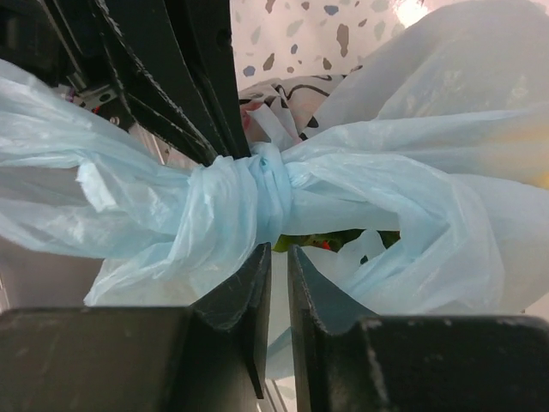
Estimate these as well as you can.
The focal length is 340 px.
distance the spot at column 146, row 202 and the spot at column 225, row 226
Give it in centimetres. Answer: 3.1 centimetres.
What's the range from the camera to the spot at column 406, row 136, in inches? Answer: 6.1 inches.
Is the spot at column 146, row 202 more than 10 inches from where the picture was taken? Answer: No.
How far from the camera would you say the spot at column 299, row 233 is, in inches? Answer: 6.2 inches.
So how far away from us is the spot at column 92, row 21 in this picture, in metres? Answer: 0.126 metres.
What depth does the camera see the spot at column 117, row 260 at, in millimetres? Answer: 140 millimetres.
